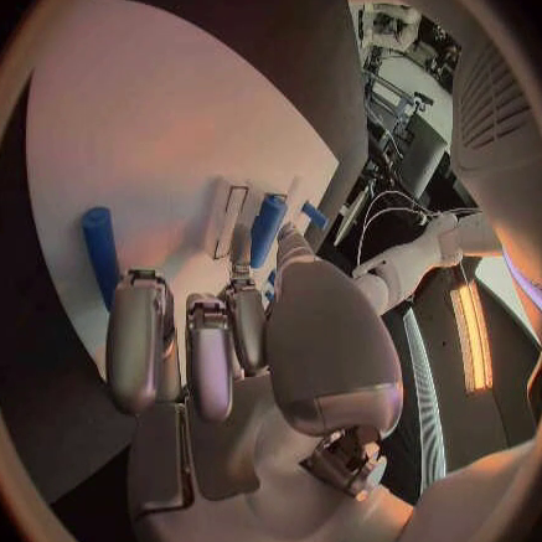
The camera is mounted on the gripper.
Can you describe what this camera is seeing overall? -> A robot hand with metallic grey fingers is reaching over a pale tabletop that holds several blue objects and some light-coloured blocks or bars. To the right are parts of a white robot body, and behind it is a cluttered area with dark equipment and cables. The view is round and distorted, as if through a fisheye lens.
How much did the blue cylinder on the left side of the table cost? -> I can't tell from the photo.
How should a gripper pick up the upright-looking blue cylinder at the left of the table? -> Grip it gently around its sides, near the middle.
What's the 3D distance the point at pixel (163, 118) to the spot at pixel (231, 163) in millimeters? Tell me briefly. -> Close to 58 mm.
